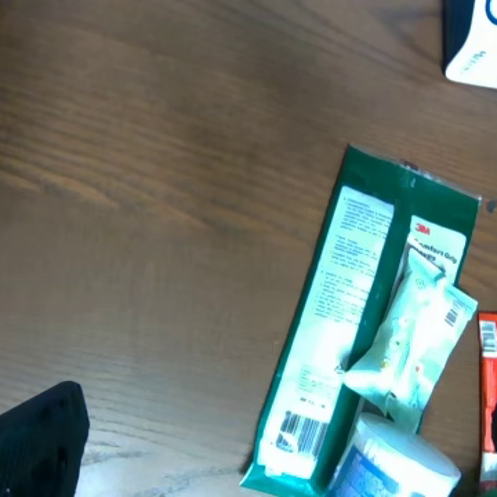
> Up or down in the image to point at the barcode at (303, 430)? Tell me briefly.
Down.
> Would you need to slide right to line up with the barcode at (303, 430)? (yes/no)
yes
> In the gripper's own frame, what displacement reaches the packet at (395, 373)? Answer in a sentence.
It's 0.086 m to the right, 0.170 m down and 0.203 m forward.
